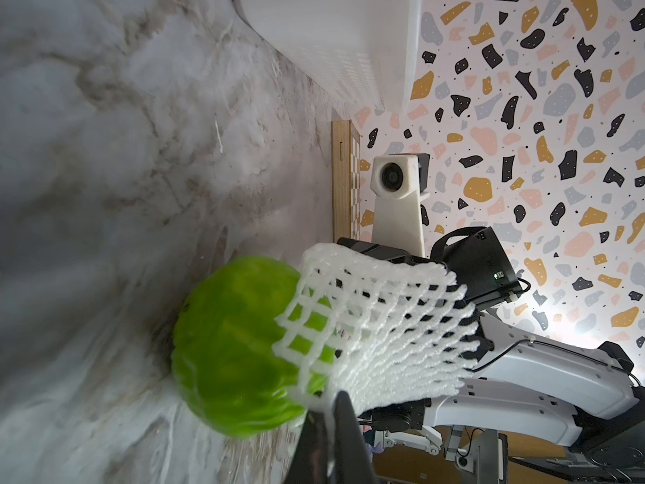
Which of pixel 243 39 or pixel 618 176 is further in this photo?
pixel 618 176

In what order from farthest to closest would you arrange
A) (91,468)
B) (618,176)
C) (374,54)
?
(618,176)
(374,54)
(91,468)

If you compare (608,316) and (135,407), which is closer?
(135,407)

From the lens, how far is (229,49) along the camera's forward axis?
162 mm

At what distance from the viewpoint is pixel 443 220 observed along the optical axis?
0.645m

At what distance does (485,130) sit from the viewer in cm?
58.6

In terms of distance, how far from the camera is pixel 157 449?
11.6cm

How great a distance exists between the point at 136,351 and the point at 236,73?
0.489ft

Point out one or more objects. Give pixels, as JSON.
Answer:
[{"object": "fruit", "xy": [228, 356]}, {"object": "net", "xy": [384, 331]}]

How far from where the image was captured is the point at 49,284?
0.080m

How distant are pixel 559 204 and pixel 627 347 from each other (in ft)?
1.247

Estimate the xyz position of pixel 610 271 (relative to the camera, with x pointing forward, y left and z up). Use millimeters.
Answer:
(592, -667, -63)

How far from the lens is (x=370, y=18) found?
0.134 m

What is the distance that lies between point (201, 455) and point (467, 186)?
662 millimetres

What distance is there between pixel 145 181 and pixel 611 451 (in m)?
0.518

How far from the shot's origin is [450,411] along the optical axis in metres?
0.369

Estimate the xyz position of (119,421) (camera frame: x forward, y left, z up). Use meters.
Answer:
(0.100, 0.074, -0.061)

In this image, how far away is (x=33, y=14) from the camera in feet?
0.254
